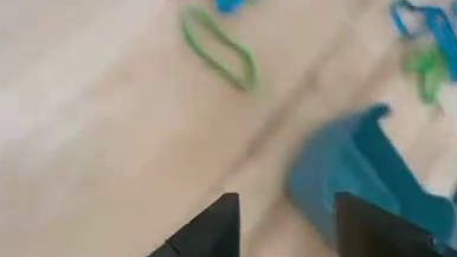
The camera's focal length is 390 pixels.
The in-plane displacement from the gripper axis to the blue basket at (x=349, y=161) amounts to 3.3 inches to the right and 3.1 inches down.
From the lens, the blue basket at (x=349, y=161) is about 14.1 inches away.
